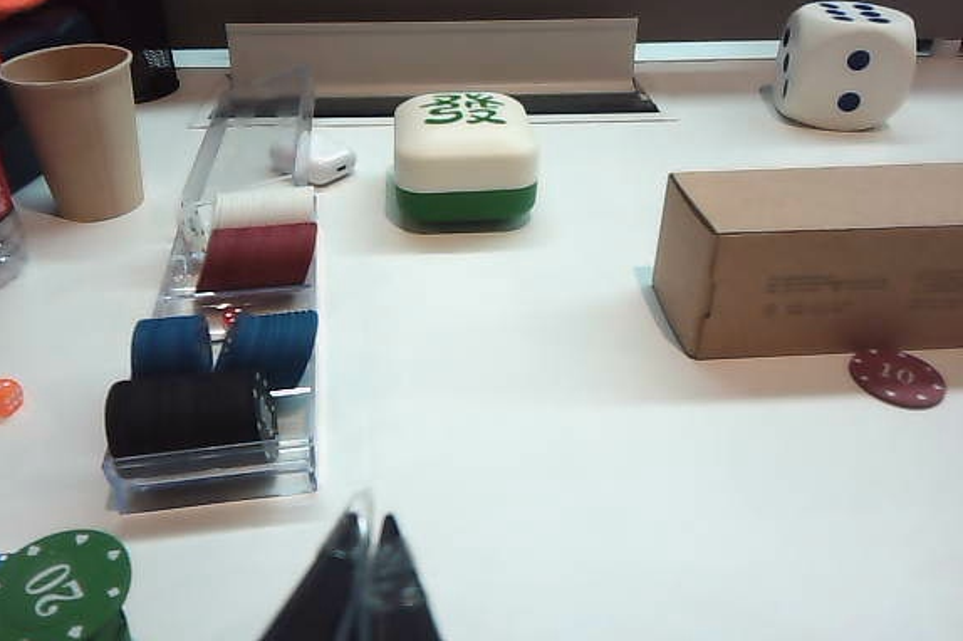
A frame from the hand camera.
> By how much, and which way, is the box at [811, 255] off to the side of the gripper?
Estimate: 16.8 centimetres to the right.
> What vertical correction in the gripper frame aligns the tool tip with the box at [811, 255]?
For the arm to point straight at the box at [811, 255], its up/down shift in the tool frame is 8.7 centimetres down.
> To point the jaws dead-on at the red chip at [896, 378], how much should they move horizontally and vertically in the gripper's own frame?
In the gripper's own frame, pointing the fingers straight at the red chip at [896, 378] calls for a shift of 21.0 centimetres to the right and 13.9 centimetres down.
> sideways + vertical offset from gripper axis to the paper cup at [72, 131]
To line the gripper up with the paper cup at [72, 131] in its own frame, it should move 20.7 centimetres to the left and 8.0 centimetres down.
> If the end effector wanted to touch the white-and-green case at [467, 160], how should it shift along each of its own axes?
You'd move 2.1 centimetres to the right, 9.1 centimetres down and 33.7 centimetres forward.
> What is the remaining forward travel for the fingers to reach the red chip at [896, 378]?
20.5 centimetres from the fingertips.
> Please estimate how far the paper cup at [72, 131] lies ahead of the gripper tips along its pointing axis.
Approximately 35.1 centimetres.
